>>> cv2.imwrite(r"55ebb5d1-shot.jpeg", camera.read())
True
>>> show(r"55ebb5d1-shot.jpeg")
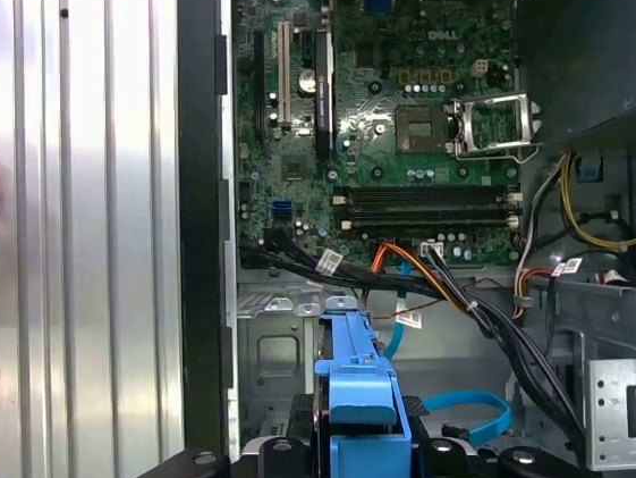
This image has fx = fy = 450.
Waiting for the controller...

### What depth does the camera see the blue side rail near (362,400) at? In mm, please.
123 millimetres

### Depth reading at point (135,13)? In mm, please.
410 millimetres

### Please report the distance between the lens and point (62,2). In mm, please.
410 millimetres

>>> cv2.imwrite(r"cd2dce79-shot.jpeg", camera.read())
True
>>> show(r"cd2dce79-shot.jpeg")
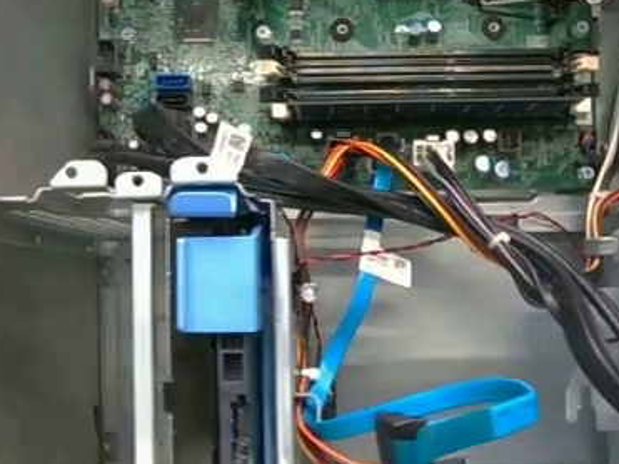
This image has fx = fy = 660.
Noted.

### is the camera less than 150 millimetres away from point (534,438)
No

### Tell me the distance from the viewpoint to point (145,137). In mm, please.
307 millimetres

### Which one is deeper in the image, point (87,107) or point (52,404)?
Point (87,107)

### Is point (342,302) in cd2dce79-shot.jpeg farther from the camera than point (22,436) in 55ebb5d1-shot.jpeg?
No

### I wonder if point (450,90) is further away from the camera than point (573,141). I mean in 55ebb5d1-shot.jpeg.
Yes

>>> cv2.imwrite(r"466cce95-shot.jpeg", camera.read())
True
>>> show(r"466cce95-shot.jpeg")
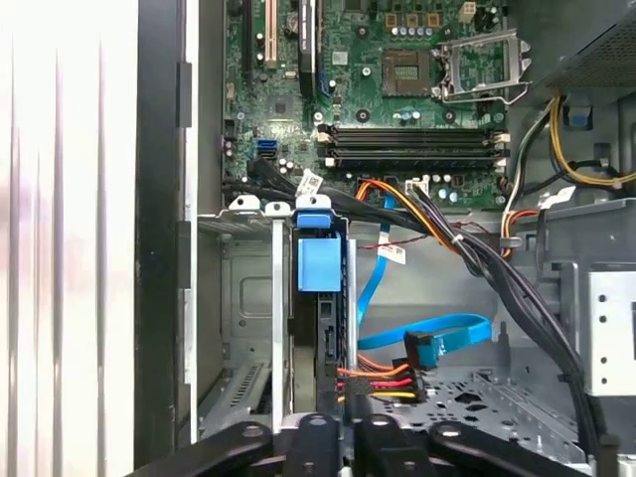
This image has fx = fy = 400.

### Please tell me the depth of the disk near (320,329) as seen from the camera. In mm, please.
200 millimetres

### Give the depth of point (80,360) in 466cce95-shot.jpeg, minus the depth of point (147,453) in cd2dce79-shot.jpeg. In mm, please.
169 millimetres

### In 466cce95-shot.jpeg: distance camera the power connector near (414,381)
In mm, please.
205 millimetres

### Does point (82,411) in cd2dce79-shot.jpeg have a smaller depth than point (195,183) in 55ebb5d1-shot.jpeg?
No

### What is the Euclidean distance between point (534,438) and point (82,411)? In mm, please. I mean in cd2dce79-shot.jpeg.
221 millimetres

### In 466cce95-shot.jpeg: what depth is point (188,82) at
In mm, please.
186 millimetres

